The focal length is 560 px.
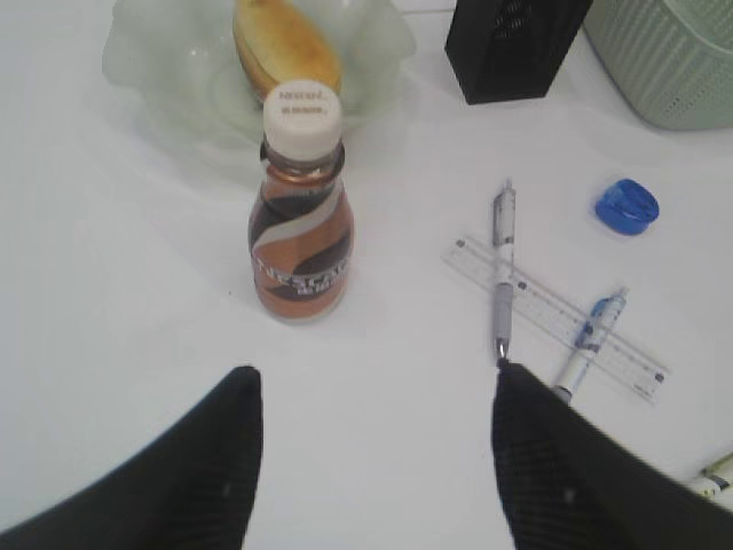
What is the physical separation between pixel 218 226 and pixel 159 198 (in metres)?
0.047

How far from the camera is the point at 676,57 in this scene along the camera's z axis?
0.421 metres

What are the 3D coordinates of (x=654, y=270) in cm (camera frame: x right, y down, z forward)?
(20.5, 1.1, 40.6)

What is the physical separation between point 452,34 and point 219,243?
26.9 cm

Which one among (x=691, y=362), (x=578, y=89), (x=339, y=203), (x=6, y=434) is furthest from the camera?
(x=578, y=89)

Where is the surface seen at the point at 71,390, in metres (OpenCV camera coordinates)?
(-0.167, 0.076, 0.322)

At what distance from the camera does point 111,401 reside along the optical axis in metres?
0.321

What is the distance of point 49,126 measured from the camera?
41.5 centimetres

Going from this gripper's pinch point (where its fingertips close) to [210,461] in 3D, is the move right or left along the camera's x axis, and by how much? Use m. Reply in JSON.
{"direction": "left", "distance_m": 0.026}

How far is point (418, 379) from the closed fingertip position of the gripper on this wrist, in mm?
232

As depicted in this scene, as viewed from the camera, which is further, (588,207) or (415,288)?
(588,207)

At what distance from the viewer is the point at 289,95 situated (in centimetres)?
23.2

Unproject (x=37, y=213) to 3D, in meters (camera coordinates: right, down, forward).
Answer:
(-0.219, -0.028, 0.377)

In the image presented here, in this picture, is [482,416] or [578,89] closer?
[482,416]

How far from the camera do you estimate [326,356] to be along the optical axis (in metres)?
0.347

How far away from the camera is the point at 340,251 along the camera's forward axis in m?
0.299

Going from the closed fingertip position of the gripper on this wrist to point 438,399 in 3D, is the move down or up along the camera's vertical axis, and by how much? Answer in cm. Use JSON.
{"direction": "down", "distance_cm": 5.5}

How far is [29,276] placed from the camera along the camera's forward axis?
0.354 m

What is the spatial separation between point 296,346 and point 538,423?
0.267 metres

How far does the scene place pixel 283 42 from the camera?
395 mm

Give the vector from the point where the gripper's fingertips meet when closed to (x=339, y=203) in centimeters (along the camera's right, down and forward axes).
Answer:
(-1.6, -5.8, 16.0)

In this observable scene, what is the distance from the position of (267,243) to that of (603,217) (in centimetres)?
26.4

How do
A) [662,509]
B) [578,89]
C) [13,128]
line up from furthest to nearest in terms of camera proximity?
1. [578,89]
2. [13,128]
3. [662,509]

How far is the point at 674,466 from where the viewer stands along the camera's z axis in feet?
1.107

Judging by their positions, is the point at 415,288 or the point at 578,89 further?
the point at 578,89

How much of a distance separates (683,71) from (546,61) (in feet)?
0.321

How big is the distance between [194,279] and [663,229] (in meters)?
0.341
